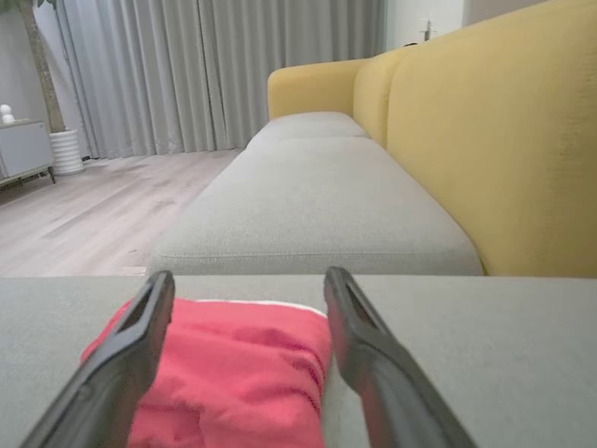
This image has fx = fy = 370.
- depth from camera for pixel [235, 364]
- 21.5 centimetres
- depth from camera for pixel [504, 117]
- 61.7 centimetres
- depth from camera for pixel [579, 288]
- 42.4 centimetres
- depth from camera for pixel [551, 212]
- 53.4 centimetres
